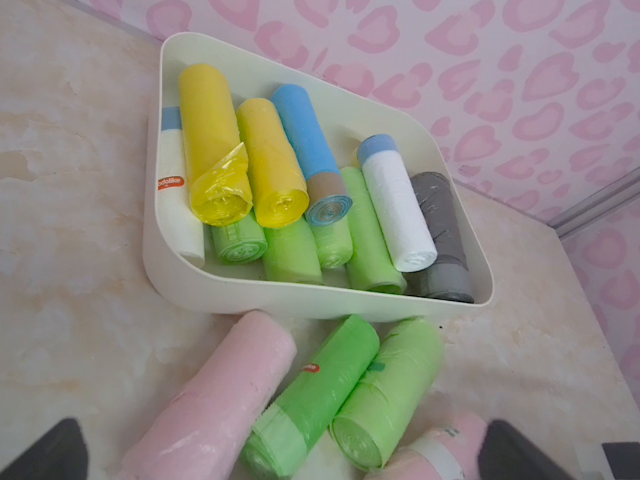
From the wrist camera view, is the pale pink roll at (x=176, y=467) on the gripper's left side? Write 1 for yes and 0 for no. 1
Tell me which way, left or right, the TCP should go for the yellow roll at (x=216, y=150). Left.
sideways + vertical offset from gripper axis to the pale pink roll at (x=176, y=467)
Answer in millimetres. Left 60 millimetres / down 139 millimetres.
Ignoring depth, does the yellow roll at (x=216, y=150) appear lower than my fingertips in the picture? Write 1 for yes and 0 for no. 0.
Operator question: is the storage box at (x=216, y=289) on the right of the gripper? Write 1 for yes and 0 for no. 0
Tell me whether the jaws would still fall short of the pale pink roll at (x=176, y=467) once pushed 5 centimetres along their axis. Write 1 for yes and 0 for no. 1
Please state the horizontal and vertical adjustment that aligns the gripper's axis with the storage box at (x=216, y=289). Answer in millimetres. Left 46 millimetres / down 87 millimetres.
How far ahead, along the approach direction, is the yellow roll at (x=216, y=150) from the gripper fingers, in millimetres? 250 millimetres.
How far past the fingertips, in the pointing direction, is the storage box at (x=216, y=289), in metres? 0.169 metres.
